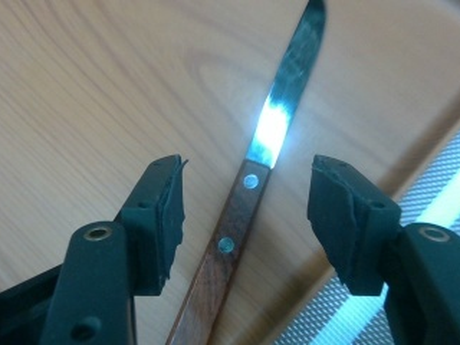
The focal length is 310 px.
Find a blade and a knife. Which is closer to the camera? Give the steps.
Blade: at (291, 78), depth ~ 15.0 cm
Knife: at (204, 298), depth ~ 12.5 cm
Comparison: 12.5 < 15.0
Closer: knife
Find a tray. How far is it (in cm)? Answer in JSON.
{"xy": [75, 89], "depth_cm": 15.5}
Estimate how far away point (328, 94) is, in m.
0.148
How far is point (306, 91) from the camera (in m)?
0.149
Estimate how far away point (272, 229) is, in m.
0.132
